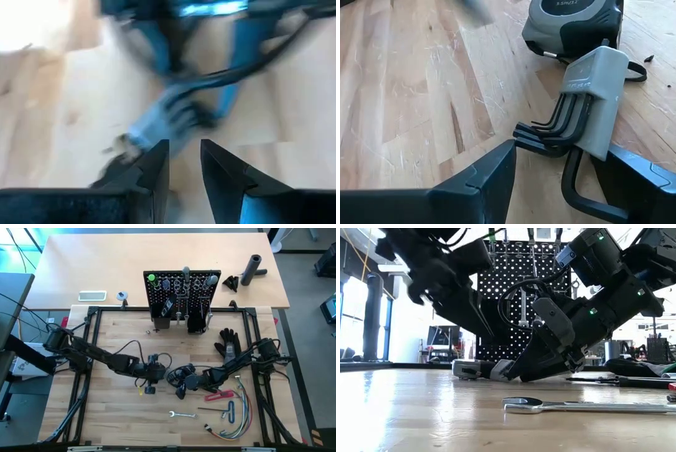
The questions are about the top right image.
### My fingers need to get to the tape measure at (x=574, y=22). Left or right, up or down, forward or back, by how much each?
right: 0.010 m / up: 0.063 m / forward: 0.025 m

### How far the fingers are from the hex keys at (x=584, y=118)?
0.027 m

